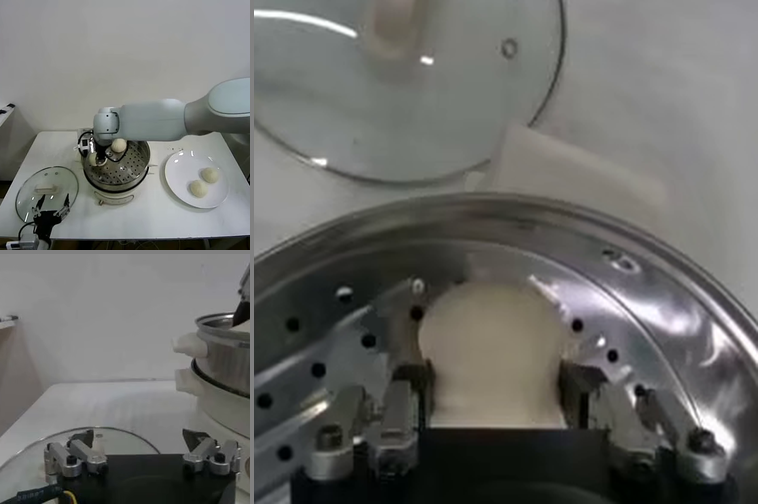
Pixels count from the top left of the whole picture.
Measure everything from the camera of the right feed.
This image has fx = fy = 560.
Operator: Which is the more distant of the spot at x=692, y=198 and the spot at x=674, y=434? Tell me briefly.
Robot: The spot at x=692, y=198, I'd say.
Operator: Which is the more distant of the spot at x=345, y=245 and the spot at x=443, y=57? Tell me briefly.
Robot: The spot at x=443, y=57, I'd say.
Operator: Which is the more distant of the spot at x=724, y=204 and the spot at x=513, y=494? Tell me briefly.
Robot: The spot at x=724, y=204, I'd say.
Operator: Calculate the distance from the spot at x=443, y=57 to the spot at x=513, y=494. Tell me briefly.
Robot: About 350 mm.
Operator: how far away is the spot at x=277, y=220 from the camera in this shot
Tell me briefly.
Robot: The camera is 369 mm from the spot at x=277, y=220.
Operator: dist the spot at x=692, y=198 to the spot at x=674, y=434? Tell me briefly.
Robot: About 357 mm.
